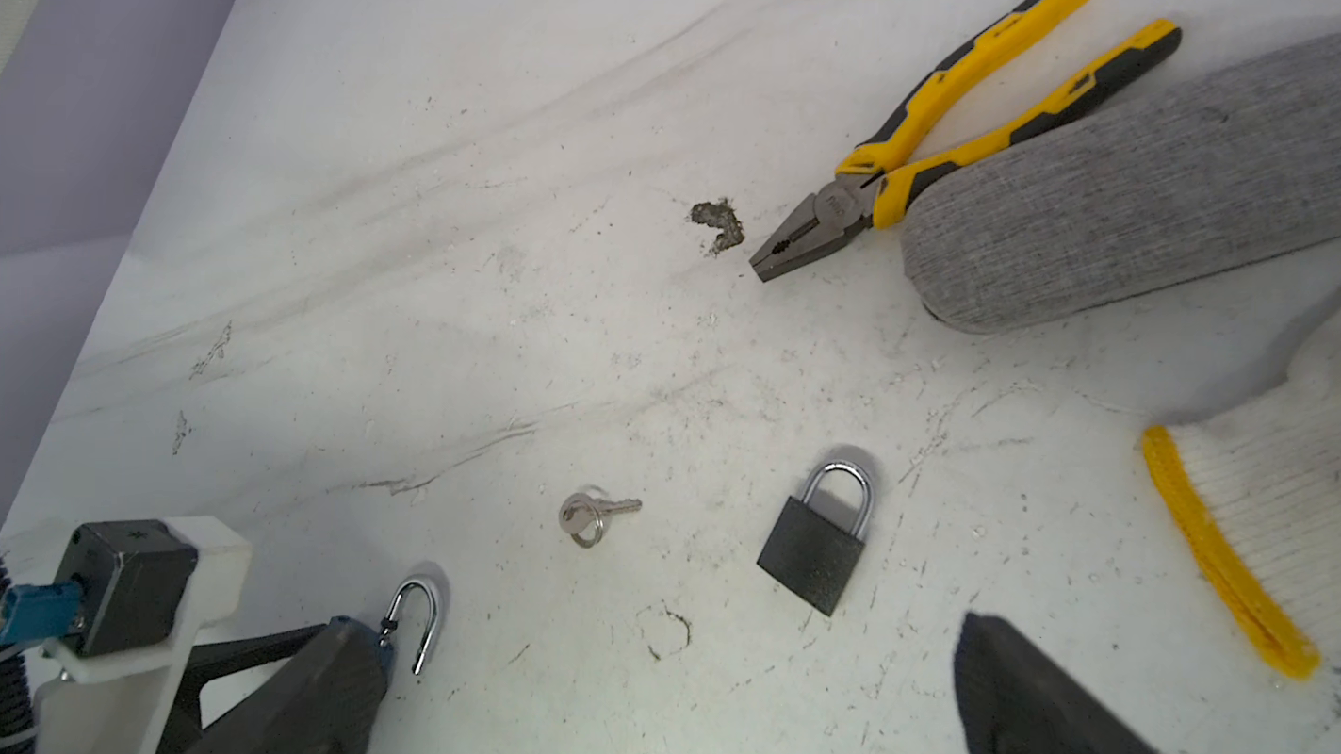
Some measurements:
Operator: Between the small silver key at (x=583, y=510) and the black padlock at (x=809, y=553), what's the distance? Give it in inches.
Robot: About 4.0 inches.
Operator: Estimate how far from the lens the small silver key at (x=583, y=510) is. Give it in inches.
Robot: About 11.3 inches.
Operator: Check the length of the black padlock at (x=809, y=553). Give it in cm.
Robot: About 5.1 centimeters.
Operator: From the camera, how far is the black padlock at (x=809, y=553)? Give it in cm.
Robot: About 23.7 centimeters.
